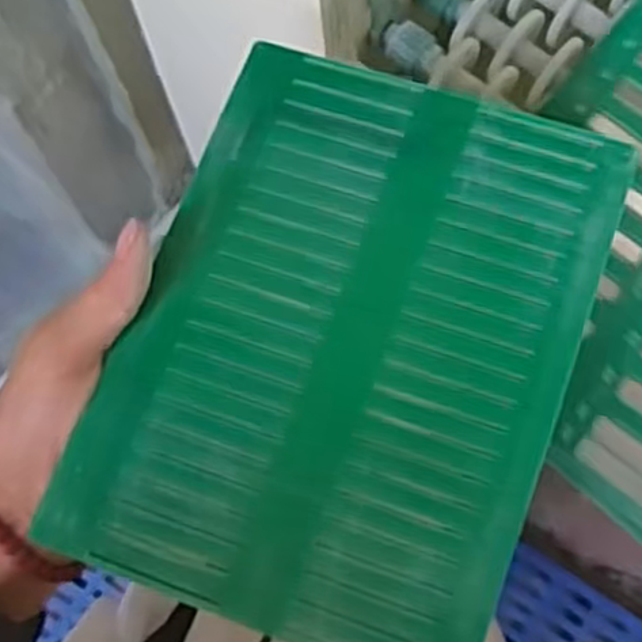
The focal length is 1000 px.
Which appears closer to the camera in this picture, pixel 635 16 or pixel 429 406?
pixel 429 406

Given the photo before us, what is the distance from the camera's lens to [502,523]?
1.072 ft

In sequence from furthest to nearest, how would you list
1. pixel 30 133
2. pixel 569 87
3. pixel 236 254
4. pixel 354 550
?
pixel 30 133 > pixel 569 87 > pixel 236 254 > pixel 354 550

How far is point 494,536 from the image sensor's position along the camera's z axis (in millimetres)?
327

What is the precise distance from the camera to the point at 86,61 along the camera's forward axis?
1.08 meters

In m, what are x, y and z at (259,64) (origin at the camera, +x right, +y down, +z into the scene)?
(-0.024, -0.101, 0.395)

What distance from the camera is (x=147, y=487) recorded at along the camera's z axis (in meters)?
0.35

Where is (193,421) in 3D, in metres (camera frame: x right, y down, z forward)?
(-0.045, 0.035, 0.356)

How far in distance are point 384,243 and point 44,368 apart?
0.423ft

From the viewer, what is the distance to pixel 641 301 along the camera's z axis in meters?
0.40

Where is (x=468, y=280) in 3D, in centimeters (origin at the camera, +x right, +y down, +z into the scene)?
(5.4, -1.5, 35.9)

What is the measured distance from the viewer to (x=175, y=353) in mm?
363

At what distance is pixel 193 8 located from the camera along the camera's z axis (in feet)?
2.02

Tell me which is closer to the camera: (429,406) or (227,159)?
(429,406)

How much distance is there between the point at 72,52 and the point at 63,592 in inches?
24.87

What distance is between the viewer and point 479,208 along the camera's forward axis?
0.37 metres

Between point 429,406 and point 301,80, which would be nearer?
point 429,406

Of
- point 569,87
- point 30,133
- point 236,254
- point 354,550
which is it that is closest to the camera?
point 354,550

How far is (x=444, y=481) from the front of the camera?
34.1 cm

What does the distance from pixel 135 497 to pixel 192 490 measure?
0.02 meters

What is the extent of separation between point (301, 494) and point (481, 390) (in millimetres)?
72

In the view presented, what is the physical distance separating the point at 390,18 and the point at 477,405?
0.23 metres
